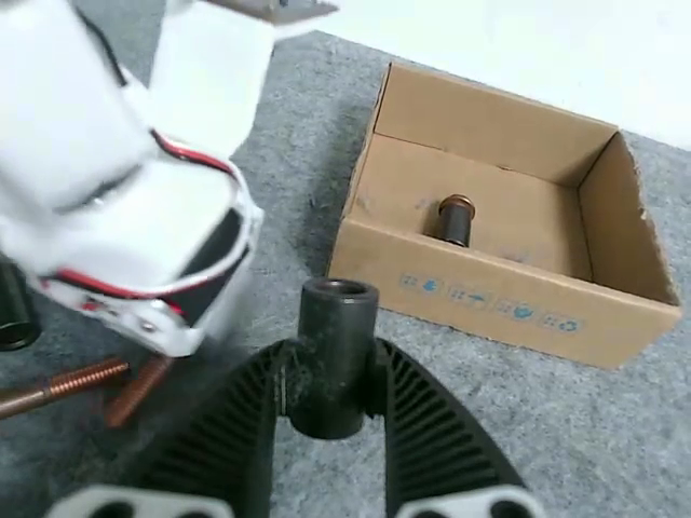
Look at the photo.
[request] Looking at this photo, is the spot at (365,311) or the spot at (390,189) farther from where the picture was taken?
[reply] spot at (390,189)
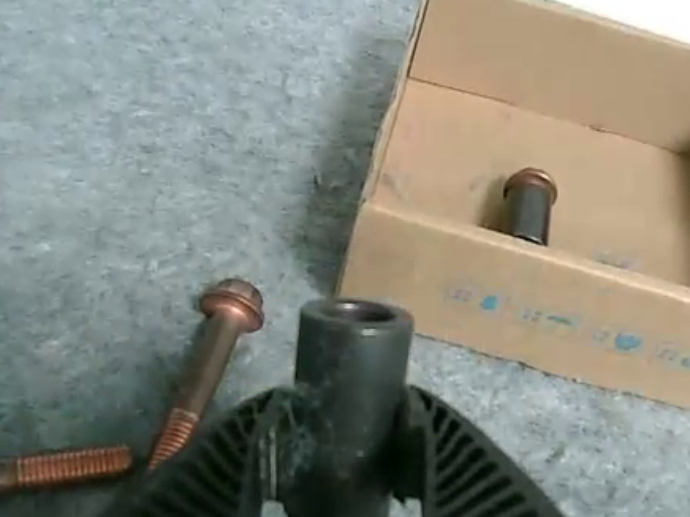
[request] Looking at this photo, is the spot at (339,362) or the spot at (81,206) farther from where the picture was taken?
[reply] spot at (81,206)
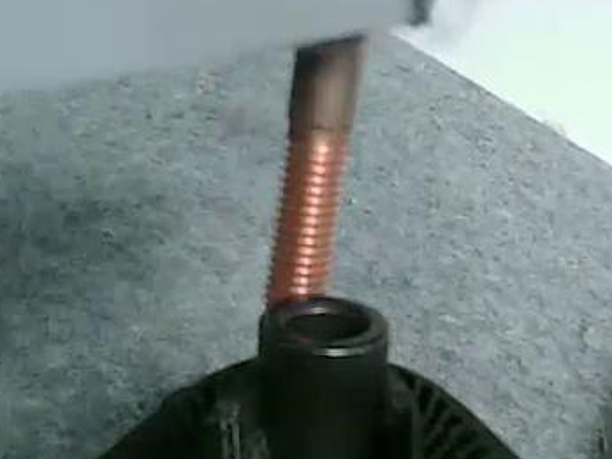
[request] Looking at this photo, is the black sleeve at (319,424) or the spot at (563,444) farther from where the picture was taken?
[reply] spot at (563,444)
